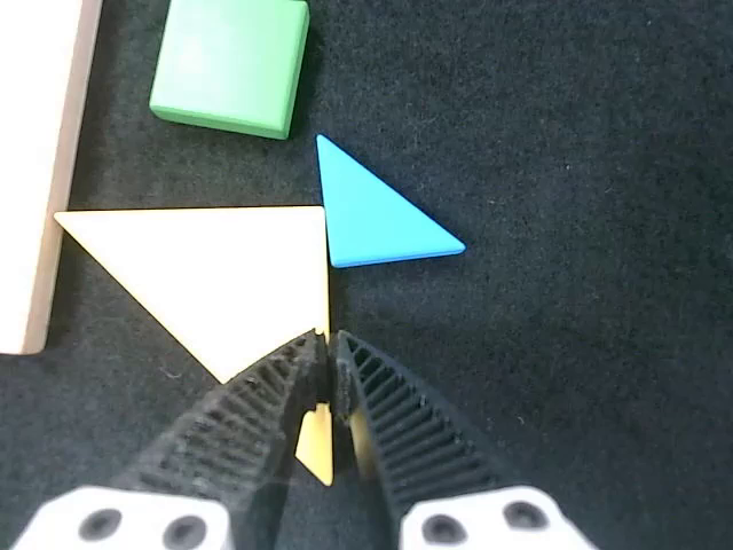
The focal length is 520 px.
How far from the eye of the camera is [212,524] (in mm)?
69

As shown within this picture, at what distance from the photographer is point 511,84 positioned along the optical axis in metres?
0.140

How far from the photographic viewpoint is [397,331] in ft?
0.450

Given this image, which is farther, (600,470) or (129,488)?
(600,470)

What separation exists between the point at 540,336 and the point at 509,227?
0.100 feet

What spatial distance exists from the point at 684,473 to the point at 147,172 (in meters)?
0.163

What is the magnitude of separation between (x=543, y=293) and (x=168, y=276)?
0.099 meters

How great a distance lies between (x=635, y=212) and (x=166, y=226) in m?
0.124

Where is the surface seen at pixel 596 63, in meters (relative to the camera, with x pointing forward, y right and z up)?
(0.140, 0.063, 0.055)

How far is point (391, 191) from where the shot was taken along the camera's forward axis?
0.137 meters

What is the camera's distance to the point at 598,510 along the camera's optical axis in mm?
137

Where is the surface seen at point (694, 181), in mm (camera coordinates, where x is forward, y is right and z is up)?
(141, 90, 23)

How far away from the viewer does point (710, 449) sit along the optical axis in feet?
0.453

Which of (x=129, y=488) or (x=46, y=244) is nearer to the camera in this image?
(x=129, y=488)

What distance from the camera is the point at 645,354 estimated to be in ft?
0.458

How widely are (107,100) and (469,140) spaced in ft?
0.320

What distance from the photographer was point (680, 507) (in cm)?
13.7

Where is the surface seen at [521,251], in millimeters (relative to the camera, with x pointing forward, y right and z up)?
(138, 43, 4)

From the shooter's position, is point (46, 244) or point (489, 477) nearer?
point (489, 477)

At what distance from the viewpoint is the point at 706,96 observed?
14.0 cm

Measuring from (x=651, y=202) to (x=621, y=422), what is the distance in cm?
5.9
